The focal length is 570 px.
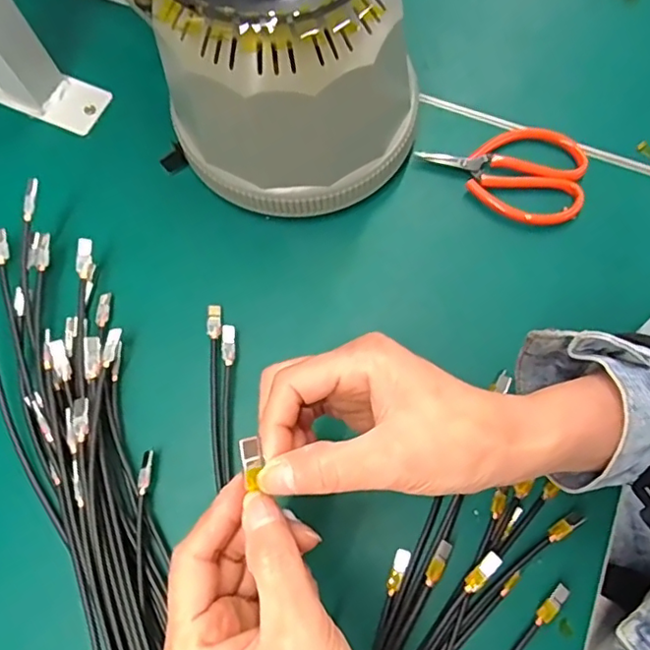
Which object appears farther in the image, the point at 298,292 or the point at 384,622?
the point at 298,292

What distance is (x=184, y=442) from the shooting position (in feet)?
1.148

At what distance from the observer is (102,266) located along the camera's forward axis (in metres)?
0.381

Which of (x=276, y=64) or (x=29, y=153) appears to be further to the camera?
(x=29, y=153)

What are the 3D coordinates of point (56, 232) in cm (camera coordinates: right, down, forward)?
(-17.4, -6.0, 38.9)

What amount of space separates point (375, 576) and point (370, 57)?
10.98 inches

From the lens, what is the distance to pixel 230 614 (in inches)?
8.77

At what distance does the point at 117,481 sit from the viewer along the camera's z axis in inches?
12.99

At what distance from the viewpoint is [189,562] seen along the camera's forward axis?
21.7 cm

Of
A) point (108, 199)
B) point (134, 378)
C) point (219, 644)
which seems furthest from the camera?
point (108, 199)

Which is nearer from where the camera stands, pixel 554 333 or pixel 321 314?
pixel 554 333

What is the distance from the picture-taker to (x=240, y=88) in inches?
11.45

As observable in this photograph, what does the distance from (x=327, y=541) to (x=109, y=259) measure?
225 mm

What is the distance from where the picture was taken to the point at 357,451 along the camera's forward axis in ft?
0.724

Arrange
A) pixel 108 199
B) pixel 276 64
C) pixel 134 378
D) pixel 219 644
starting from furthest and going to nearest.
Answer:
1. pixel 108 199
2. pixel 134 378
3. pixel 276 64
4. pixel 219 644

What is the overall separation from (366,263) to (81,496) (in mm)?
214

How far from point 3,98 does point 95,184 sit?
0.101m

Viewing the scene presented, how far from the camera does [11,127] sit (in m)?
0.420

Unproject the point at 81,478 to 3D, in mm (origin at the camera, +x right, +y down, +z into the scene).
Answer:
(-131, 84, 321)

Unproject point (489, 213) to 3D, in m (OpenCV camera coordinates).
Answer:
(0.113, -0.076, 0.381)

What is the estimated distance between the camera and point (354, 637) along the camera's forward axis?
0.306m

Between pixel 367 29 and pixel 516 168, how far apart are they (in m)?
0.150

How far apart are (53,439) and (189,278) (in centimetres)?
12.3
